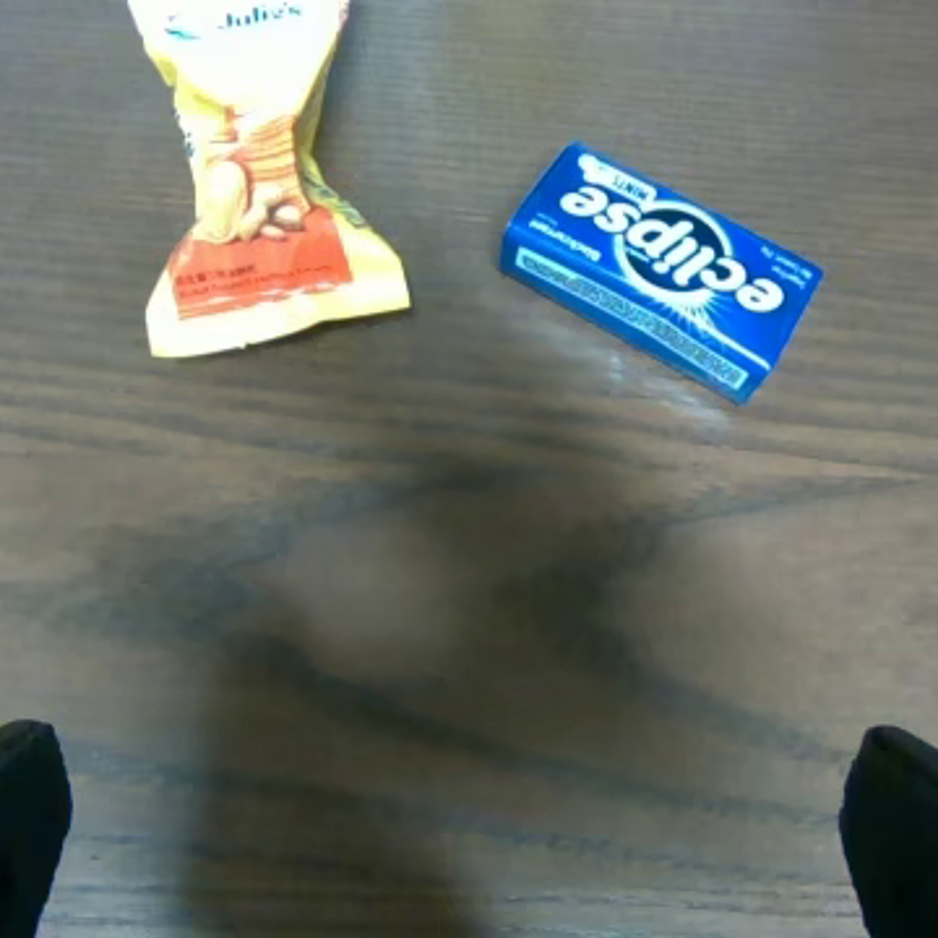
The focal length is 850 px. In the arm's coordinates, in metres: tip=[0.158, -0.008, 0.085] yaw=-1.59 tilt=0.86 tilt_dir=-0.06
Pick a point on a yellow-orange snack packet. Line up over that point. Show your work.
Yellow-orange snack packet: pixel (256, 194)
Where the gripper would land: (423, 800)
Offset right in the image ≈ -0.045 m
Offset up in the image ≈ 0.139 m
Image right, in the arm's axes = (cos(yaw), sin(yaw)) = (cos(-1.59), sin(-1.59)) = (-0.019, -1.000)
Image up, in the arm's axes = (-sin(yaw), cos(yaw)) = (1.000, -0.019)
Move = offset right × image right + offset up × image up = -0.045 × (-0.019, -1.000) + 0.139 × (1.000, -0.019) = (0.140, 0.042) m
New position = tip + move = (0.158, -0.008) + (0.140, 0.042) = (0.298, 0.034) m
Length of the move = √(0.140² + 0.042²) = 0.146 m
Lined up before moving (within 0.02 m)? 0.146 ≥ 0.02, so no
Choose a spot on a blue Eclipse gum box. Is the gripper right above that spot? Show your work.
Blue Eclipse gum box: pixel (665, 269)
Where the gripper would land: (423, 800)
Offset right in the image ≈ 0.059 m
Offset up in the image ≈ 0.125 m
Image right, in the arm's axes = (cos(yaw), sin(yaw)) = (cos(-1.59), sin(-1.59)) = (-0.019, -1.000)
Image up, in the arm's axes = (-sin(yaw), cos(yaw)) = (1.000, -0.019)
Move = offset right × image right + offset up × image up = 0.059 × (-0.019, -1.000) + 0.125 × (1.000, -0.019) = (0.124, -0.061) m
New position = tip + move = (0.158, -0.008) + (0.124, -0.061) = (0.282, -0.069) m
Length of the move = √(0.124² + (-0.061)²) = 0.138 m
Lined up (within 0.02 m)? 0.138 ≥ 0.02, so no
